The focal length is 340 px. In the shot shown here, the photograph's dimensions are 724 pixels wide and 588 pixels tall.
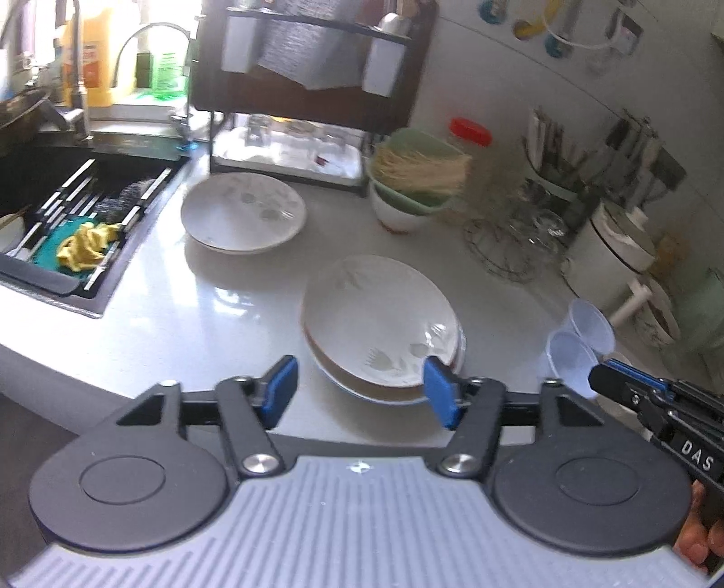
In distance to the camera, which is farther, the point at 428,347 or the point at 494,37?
the point at 494,37

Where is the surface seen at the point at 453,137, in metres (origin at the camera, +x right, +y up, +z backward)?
(0.175, 0.287, -0.598)

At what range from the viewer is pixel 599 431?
61mm

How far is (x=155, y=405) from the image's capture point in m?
0.080

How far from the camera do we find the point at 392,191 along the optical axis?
484mm

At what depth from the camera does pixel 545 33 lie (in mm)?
472

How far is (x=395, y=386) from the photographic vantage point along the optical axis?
1.077 ft

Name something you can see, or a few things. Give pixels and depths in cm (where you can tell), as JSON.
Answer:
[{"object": "black sink", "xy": [68, 217]}, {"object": "single white plate", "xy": [242, 213], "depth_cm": 49.2}]

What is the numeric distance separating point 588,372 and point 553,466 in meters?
0.504

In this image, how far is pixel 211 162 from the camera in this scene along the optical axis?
52.8 cm

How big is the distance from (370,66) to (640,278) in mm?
634

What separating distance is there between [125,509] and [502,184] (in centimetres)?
65.6

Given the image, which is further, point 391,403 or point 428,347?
point 428,347

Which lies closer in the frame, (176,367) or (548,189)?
(176,367)

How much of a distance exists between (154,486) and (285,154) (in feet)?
2.082

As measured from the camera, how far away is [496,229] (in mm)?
663

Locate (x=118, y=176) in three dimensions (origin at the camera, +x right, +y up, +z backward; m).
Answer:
(-0.507, 0.228, -0.547)

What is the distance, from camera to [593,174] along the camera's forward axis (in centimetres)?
66.6
